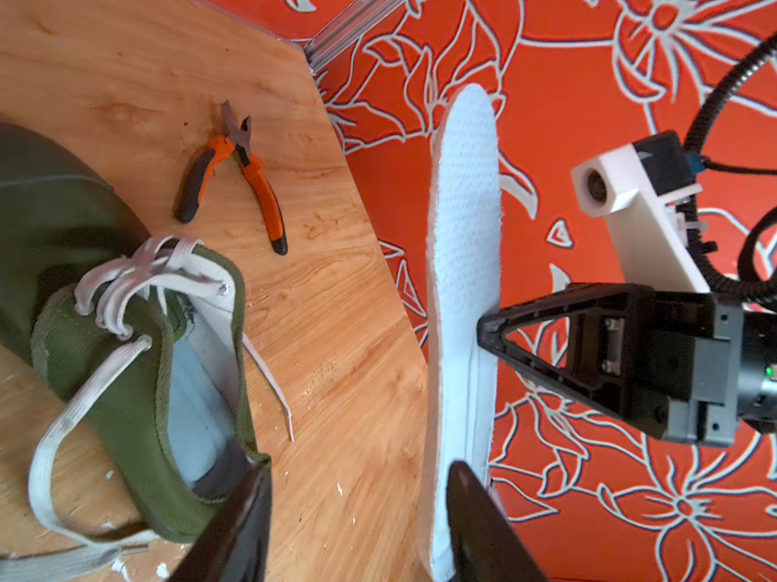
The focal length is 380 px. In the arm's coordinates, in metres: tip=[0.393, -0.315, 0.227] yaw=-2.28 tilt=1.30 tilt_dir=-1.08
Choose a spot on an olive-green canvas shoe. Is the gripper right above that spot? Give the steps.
Olive-green canvas shoe: pixel (45, 257)
Where the gripper would land: (44, 528)
Offset right in the image ≈ -0.060 m
Offset up in the image ≈ 0.109 m
Image right, in the arm's axes = (cos(yaw), sin(yaw)) = (cos(-2.28), sin(-2.28)) = (-0.651, -0.759)
Image up, in the arm's axes = (-sin(yaw), cos(yaw)) = (0.759, -0.651)
Move = offset right × image right + offset up × image up = -0.060 × (-0.651, -0.759) + 0.109 × (0.759, -0.651) = (0.122, -0.025) m
Target = tip + move = (0.393, -0.315) + (0.122, -0.025) = (0.515, -0.340) m
Length of the move = √(0.122² + (-0.025)²) = 0.125 m
Lined up (within 0.02 m)? 0.125 ≥ 0.02, so no
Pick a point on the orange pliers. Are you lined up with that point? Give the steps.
Orange pliers: pixel (232, 142)
Where the gripper would land: (44, 528)
Offset right in the image ≈ 0.028 m
Offset up in the image ≈ 0.315 m
Image right, in the arm's axes = (cos(yaw), sin(yaw)) = (cos(-2.28), sin(-2.28)) = (-0.651, -0.759)
Image up, in the arm's axes = (-sin(yaw), cos(yaw)) = (0.759, -0.651)
Move = offset right × image right + offset up × image up = 0.028 × (-0.651, -0.759) + 0.315 × (0.759, -0.651) = (0.221, -0.226) m
Target = tip + move = (0.393, -0.315) + (0.221, -0.226) = (0.614, -0.541) m
Length of the move = √(0.221² + (-0.226)²) = 0.316 m
Lined up (within 0.02 m)? 0.316 ≥ 0.02, so no
